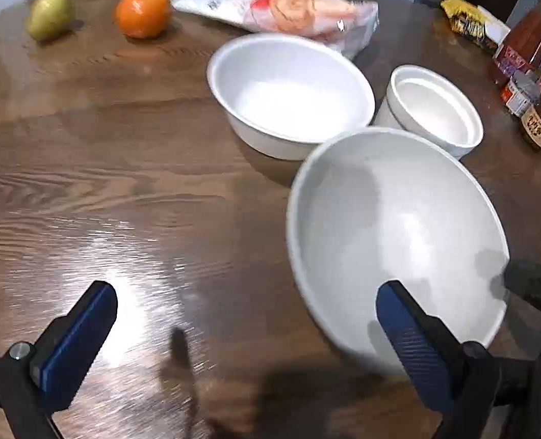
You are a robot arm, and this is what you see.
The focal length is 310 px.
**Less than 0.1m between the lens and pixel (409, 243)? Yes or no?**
No.

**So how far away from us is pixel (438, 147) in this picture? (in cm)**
18.2cm.

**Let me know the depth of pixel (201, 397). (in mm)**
146mm.

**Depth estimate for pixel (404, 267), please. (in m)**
0.199m.

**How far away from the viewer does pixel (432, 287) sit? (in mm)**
191mm.

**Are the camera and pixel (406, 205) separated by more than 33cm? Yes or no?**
No.

